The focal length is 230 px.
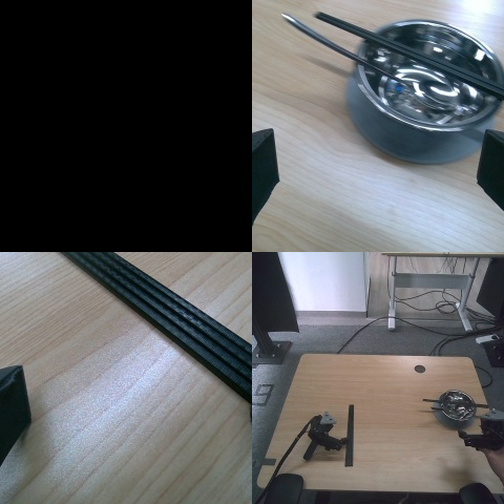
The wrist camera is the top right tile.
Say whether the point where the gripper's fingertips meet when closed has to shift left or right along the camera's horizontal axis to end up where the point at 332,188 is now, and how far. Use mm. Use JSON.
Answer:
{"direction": "left", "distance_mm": 38}

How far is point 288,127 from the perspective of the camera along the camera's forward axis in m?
0.221

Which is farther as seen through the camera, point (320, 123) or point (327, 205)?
point (320, 123)

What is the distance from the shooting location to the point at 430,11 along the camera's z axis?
0.344 m

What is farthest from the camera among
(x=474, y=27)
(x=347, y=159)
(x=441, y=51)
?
(x=474, y=27)

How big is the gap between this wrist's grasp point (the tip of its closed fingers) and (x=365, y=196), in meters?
0.099

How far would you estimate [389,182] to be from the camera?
0.671 ft

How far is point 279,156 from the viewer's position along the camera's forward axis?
20.5 centimetres

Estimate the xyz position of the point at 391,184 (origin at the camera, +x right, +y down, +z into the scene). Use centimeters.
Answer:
(1.1, 5.1, 20.3)

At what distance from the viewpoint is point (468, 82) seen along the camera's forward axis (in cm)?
20.0

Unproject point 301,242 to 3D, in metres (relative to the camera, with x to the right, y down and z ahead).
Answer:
(-0.059, 0.090, 0.172)

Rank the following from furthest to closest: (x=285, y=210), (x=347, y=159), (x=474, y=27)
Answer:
(x=474, y=27)
(x=347, y=159)
(x=285, y=210)

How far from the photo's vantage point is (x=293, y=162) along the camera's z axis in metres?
0.204

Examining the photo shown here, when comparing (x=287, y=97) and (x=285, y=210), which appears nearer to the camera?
(x=285, y=210)

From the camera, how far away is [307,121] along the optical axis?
227 mm

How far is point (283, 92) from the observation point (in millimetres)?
242

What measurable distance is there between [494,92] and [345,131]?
0.135m

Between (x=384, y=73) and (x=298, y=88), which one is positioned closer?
(x=384, y=73)

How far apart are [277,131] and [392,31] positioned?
0.156m

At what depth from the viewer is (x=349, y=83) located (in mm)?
253

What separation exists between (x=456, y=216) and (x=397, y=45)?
6.24 inches

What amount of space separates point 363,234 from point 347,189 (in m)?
0.038

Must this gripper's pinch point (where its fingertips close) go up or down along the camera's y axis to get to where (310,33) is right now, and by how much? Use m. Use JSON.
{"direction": "up", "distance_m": 0.080}

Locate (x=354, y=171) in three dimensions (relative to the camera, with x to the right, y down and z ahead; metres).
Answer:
(-0.022, 0.041, 0.206)

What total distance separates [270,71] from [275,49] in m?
0.038

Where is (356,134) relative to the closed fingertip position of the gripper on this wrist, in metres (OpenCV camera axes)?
(-0.020, 0.002, 0.112)

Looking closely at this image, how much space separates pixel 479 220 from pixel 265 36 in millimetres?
316
